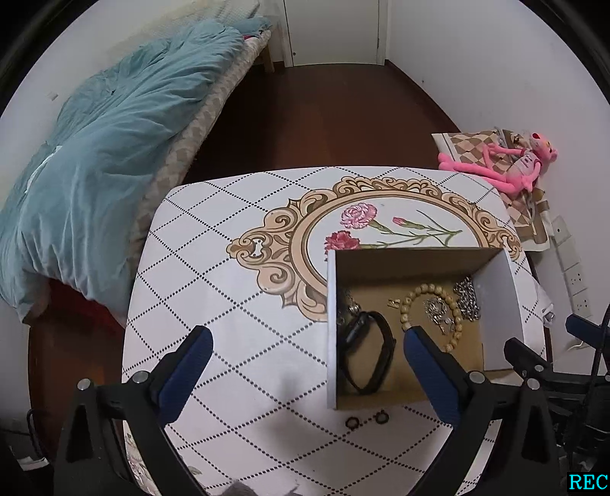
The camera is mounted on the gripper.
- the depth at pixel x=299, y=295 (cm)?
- roughly 24.3 centimetres
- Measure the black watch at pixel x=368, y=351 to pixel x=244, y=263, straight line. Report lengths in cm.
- roughly 16.6 centimetres
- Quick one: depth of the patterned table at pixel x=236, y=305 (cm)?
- roughly 24.3 centimetres
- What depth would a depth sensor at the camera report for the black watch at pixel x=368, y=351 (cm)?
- roughly 20.9 centimetres
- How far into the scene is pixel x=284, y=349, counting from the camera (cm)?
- roughly 21.9 centimetres
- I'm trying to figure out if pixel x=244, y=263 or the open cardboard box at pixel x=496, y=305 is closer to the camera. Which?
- the open cardboard box at pixel x=496, y=305
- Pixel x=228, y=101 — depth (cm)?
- roughly 135.4 centimetres
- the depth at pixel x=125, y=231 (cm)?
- roughly 26.7 centimetres
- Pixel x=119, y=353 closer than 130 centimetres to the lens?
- yes
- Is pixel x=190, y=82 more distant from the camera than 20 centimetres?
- yes
